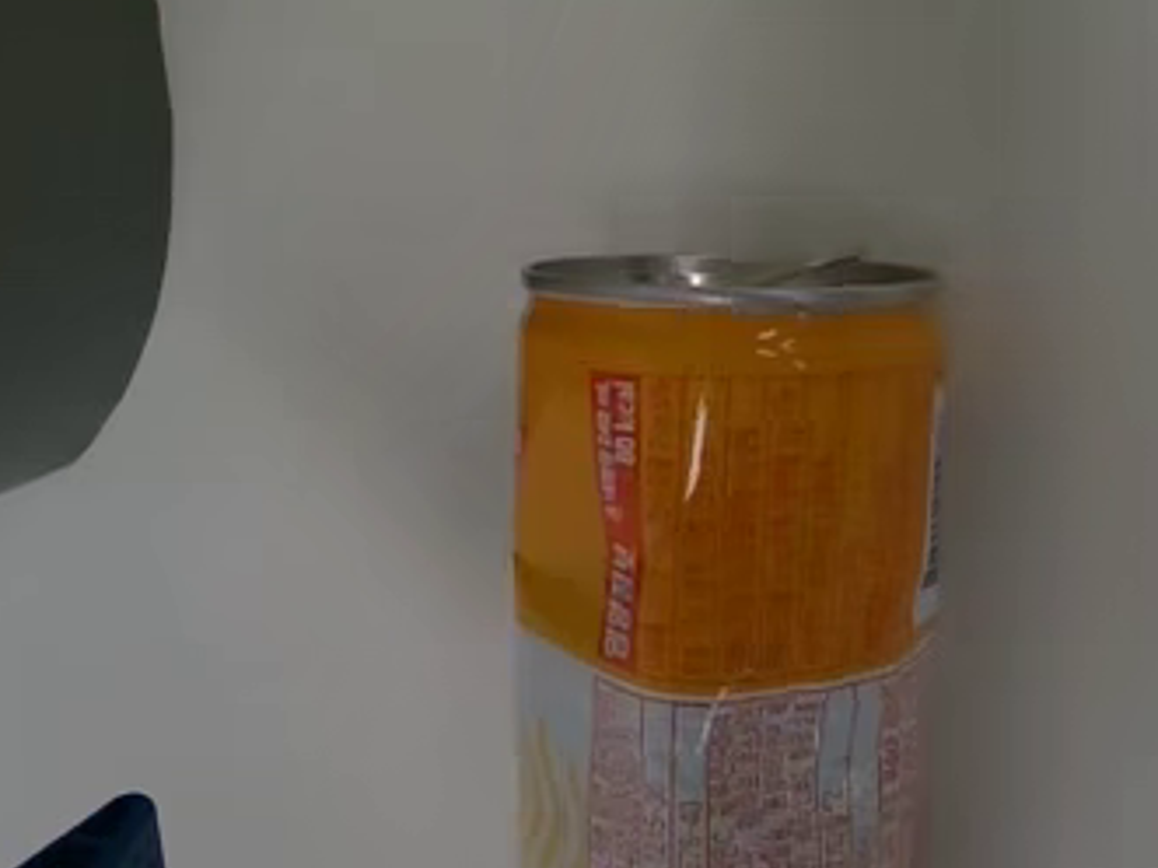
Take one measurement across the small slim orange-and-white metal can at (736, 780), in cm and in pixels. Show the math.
Physical span ~ 5.0 cm
Opposite edges: (518, 773), (917, 786)
Span in the image = sqrt((917 - 518)**2 + (786 - 773)**2) = 399 px
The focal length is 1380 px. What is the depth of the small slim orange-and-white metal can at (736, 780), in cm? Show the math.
Depth = focal length * physical span / span in the image = 1380 * 5.0 / 399 = 17.3 cm
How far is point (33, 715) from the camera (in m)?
0.309
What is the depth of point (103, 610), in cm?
28.9
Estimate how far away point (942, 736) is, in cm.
19.7
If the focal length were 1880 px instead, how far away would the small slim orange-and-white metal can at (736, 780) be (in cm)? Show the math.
Depth = focal length * physical span / span in the image = 1880 * 5.0 / 399 = 23.6 cm
